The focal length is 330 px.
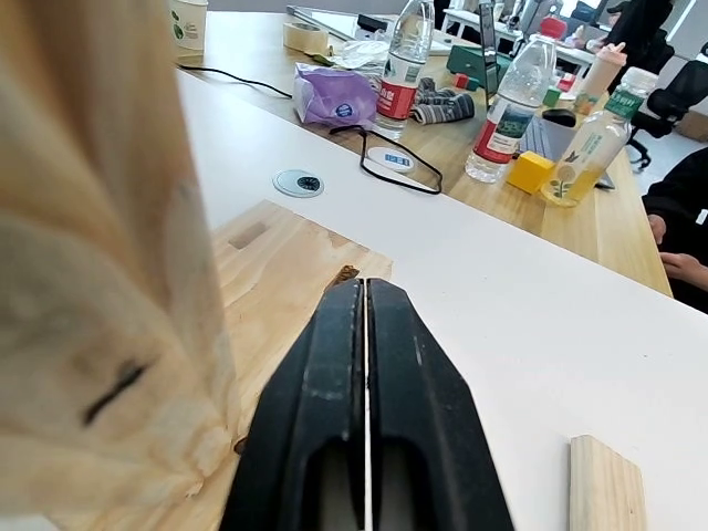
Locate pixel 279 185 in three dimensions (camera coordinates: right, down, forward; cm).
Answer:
(-9.7, -10.4, 39.0)

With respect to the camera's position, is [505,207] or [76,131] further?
[505,207]

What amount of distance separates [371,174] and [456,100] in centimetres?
42.1

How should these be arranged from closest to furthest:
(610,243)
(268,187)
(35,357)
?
(35,357) → (268,187) → (610,243)

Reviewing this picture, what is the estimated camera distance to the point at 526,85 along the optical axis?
1.503 feet

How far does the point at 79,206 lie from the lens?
0.063m

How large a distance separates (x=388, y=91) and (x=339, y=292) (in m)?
0.538

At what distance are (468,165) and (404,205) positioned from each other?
21.2cm

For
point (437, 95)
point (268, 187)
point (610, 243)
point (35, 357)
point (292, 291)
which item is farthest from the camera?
point (437, 95)

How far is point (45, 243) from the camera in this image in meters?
0.061

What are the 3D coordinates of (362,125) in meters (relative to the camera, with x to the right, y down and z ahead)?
(-0.001, -0.241, 0.545)

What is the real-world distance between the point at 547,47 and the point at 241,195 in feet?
1.409

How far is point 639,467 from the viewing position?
228mm

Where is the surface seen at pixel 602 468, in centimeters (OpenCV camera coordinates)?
(15.1, 12.3, 21.2)

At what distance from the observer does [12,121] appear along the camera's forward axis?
1.97 inches

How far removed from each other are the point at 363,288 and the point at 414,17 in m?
0.535

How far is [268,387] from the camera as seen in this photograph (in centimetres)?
6.6

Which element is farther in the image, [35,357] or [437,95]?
[437,95]

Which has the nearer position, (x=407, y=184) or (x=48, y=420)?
(x=48, y=420)

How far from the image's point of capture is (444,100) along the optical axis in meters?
0.726

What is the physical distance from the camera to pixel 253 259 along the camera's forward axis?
0.293 meters

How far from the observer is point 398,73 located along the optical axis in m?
0.516

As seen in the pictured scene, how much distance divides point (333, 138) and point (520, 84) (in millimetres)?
276
